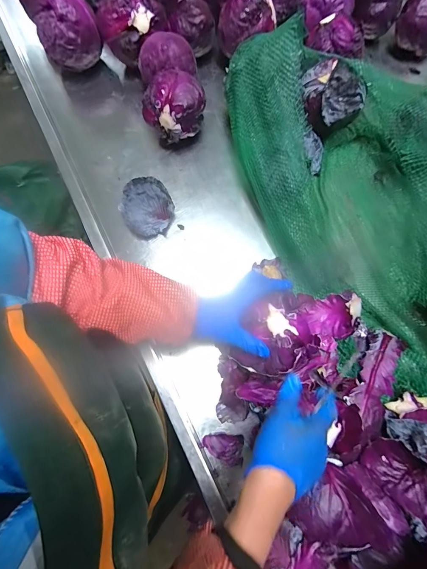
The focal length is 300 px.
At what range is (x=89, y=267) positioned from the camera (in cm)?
34.7

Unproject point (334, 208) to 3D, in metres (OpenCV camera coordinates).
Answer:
(0.234, -0.145, 0.576)

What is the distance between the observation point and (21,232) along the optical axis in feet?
0.929

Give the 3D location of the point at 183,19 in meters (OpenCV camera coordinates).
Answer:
(-0.059, -0.523, 0.592)

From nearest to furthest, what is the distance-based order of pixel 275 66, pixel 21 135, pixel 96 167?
pixel 275 66 → pixel 96 167 → pixel 21 135

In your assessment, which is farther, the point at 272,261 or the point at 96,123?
the point at 96,123

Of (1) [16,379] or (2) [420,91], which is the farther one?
(2) [420,91]

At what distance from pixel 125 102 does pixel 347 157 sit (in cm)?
49.1

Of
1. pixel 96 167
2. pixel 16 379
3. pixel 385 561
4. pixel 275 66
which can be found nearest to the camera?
pixel 16 379

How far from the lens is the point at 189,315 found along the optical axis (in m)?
0.377

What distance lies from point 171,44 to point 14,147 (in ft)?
4.751

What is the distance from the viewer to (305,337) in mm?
403

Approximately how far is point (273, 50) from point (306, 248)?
32.2 cm

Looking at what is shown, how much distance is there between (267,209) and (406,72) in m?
0.464

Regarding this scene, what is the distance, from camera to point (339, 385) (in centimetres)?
46.8

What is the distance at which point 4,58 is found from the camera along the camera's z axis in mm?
1492

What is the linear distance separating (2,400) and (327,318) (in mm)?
455

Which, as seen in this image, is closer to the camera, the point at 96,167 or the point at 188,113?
the point at 188,113

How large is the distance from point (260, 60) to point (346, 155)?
24.4 centimetres

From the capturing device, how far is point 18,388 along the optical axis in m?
0.191

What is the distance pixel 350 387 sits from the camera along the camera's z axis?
47.9cm

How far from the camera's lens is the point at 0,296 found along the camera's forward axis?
228mm

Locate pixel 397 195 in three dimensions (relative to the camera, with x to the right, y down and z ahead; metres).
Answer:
(0.355, -0.172, 0.580)
